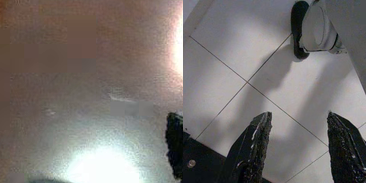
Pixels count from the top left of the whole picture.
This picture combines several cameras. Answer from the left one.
Question: Tell me if pixel (47, 63) is nearer to the camera than 6.5 inches.
Answer: no

Question: Tell me if pixel (74, 39) is nearer to the camera than 7 inches.
Answer: no

Question: Tell me if pixel (94, 51) is nearer to the camera than 20 inches.
Answer: yes

Question: Tell me if pixel (68, 97) is nearer to the camera than 4 inches.
Answer: no

Question: Tell me if pixel (15, 147) is nearer to the camera than 3.4 inches.
Answer: no

Question: Tell me if pixel (131, 23) is nearer to the camera than 20 inches.
Answer: yes

Question: At what distance from the camera does pixel (166, 135) appear?
Answer: 4.7 inches

